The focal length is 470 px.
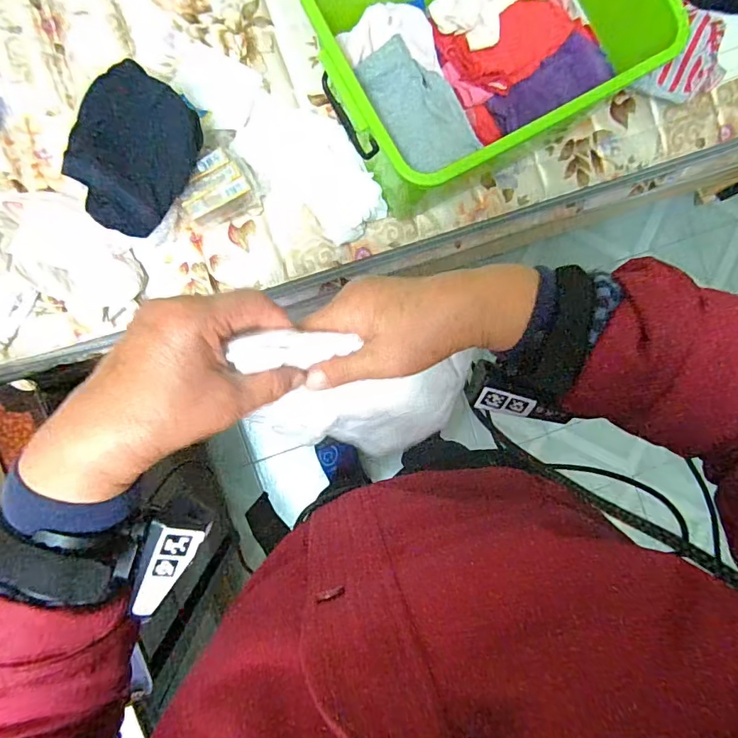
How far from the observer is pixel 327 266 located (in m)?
0.658

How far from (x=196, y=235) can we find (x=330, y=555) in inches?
19.77

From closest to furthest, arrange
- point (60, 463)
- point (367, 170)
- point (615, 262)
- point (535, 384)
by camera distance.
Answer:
point (60, 463), point (535, 384), point (367, 170), point (615, 262)

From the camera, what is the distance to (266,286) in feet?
2.131

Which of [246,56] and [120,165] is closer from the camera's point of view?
[120,165]

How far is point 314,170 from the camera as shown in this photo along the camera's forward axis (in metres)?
0.624

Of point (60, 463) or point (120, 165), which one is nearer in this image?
point (60, 463)

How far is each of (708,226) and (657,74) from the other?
0.784m

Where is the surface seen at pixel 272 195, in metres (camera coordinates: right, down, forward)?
(-0.131, -0.235, 0.630)

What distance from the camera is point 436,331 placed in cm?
27.5

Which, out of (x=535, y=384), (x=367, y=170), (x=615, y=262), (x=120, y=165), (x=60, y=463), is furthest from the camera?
(x=615, y=262)

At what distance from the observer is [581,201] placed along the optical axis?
2.601 feet

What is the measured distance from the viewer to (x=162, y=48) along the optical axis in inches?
23.92

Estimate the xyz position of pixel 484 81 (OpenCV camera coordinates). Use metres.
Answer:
(0.143, -0.356, 0.579)

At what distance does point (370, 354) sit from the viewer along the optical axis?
0.944 feet

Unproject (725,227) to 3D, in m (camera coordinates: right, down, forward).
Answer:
(0.932, -0.370, 1.223)

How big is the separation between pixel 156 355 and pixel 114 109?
16.93 inches

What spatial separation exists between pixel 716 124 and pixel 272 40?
629mm

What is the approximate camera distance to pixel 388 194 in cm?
61.5

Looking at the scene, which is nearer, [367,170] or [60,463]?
[60,463]

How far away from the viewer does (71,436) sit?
227 mm

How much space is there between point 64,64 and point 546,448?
1.183 m

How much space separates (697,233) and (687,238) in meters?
0.025
